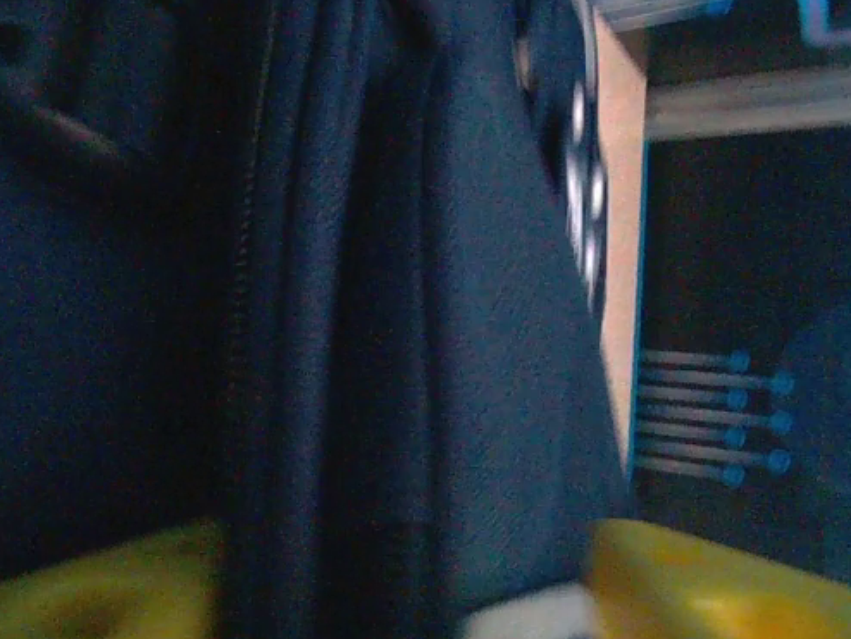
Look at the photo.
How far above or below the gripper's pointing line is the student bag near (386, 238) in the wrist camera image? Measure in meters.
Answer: 0.041 up
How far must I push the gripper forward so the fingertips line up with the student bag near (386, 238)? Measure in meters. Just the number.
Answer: 0.013
